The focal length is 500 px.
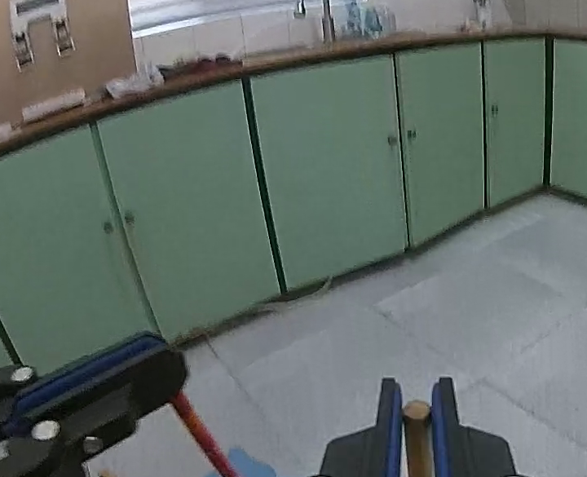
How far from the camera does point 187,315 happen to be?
1.504 metres

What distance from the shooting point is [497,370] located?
119.3 centimetres

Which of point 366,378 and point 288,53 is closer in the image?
point 366,378

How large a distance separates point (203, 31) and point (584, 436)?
1796 millimetres

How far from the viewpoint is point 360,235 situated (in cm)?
168.9

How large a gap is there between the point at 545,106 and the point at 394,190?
2.994ft

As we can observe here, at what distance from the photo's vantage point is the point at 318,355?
4.611 feet

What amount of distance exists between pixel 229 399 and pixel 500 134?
143.9 cm

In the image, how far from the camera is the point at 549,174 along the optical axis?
2107 millimetres

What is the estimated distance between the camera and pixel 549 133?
202.5 centimetres

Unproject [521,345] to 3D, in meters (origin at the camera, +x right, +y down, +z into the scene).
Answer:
(0.623, 0.296, 1.258)

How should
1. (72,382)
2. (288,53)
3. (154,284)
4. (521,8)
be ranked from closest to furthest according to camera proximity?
(72,382), (154,284), (288,53), (521,8)

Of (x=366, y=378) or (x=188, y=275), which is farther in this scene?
(x=188, y=275)

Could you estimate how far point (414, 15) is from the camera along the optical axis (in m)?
2.140

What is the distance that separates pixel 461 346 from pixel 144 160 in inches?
39.69

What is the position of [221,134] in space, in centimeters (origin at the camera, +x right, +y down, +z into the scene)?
(-20.9, -28.9, 137.7)

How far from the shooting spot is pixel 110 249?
1.330 m
